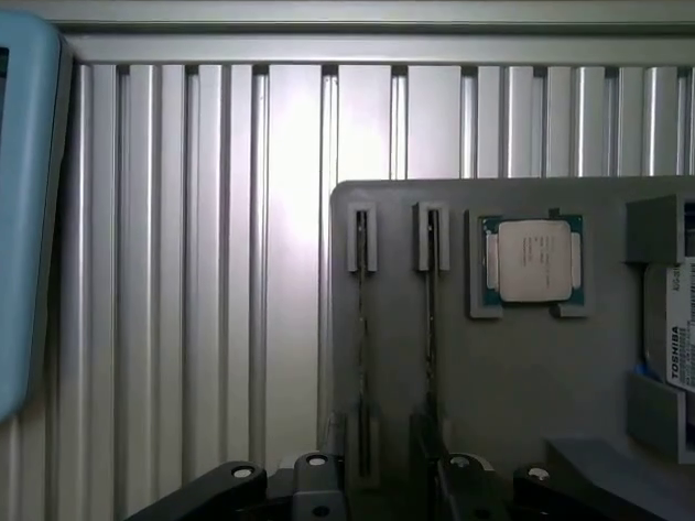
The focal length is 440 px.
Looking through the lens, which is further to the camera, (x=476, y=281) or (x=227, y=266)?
(x=227, y=266)

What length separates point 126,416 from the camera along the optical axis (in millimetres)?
250

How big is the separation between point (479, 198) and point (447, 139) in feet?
0.131

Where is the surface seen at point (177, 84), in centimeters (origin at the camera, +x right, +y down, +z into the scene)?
(-9.8, -10.2, 25.0)

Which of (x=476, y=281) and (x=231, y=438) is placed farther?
(x=231, y=438)

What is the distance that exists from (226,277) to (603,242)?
0.694ft

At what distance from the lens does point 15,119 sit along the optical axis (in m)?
0.216

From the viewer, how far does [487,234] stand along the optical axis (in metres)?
0.226

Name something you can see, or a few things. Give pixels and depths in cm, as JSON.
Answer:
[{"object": "light-blue casing", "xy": [22, 216], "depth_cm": 21.5}, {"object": "ram", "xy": [362, 325], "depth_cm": 23.3}, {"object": "silver hard drive", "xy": [683, 336], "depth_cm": 20.1}, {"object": "processor chip", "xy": [532, 260], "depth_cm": 22.3}]

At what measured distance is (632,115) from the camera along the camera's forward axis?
0.246 metres

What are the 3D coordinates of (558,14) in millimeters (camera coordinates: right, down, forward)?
(119, -139, 244)

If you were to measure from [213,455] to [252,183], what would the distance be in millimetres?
160

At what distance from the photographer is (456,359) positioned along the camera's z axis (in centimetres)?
23.7

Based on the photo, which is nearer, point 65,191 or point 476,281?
point 476,281

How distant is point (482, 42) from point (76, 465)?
1.118 feet

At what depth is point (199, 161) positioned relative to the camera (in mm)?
251

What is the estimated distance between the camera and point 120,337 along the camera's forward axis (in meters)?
0.250

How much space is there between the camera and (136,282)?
250 millimetres
